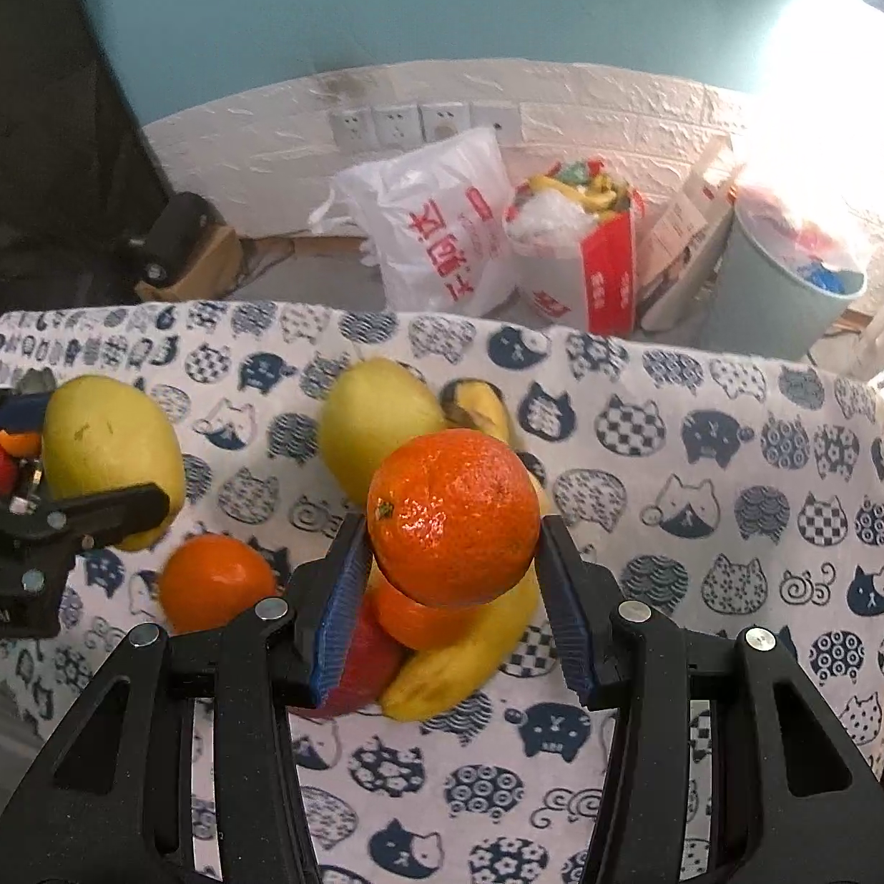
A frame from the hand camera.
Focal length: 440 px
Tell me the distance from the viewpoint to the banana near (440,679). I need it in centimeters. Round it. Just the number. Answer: 18
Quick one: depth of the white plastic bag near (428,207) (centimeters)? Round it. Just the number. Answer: 62
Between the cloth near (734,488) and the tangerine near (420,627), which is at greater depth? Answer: cloth
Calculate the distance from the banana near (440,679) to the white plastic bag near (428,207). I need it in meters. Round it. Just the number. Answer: 0.62
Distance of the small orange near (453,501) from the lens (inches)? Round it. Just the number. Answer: 4
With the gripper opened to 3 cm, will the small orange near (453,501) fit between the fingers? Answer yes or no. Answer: No
